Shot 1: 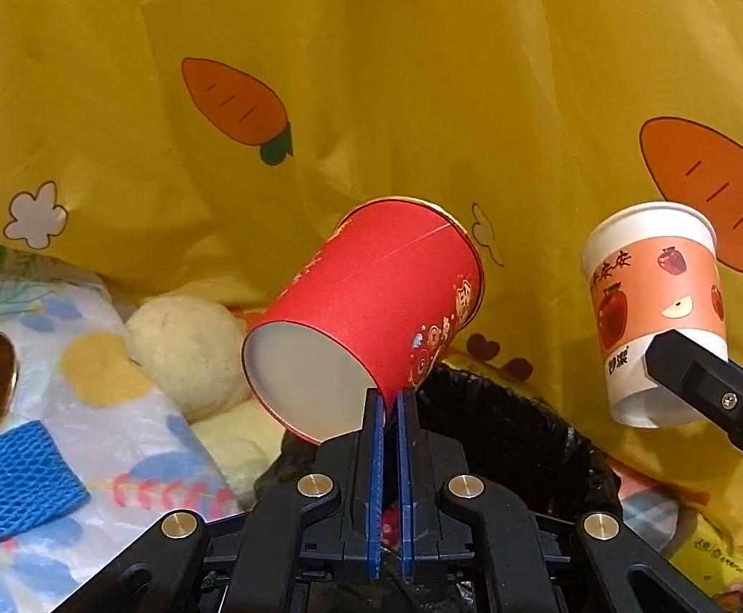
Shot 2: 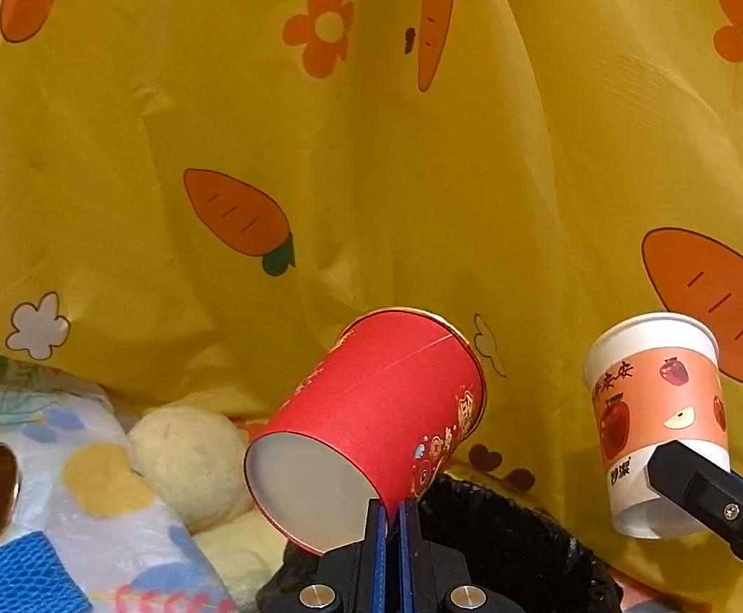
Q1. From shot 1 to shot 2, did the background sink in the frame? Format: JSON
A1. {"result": "yes"}

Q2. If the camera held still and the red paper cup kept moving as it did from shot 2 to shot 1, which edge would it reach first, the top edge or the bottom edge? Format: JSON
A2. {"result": "the top edge"}

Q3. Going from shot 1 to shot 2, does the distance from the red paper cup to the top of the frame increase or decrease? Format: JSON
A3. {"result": "increase"}

